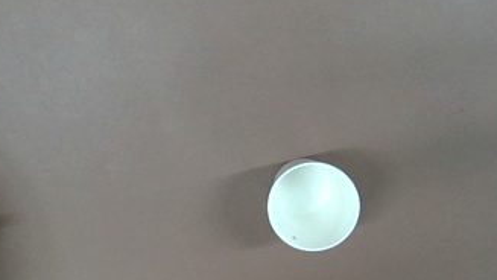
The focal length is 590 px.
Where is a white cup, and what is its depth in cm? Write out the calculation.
Location: (313, 198)
Edge pixels: (268, 205), (359, 205)
Apparent size = 359 - 268 = 91 px
Physical size ~ 7.9 cm
Distance = focal length * physical size / apparent size = 590 * 7.9 / 91 = 51.2 cm
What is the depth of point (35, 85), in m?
0.56
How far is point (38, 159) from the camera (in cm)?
57.7
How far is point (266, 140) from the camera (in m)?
0.57
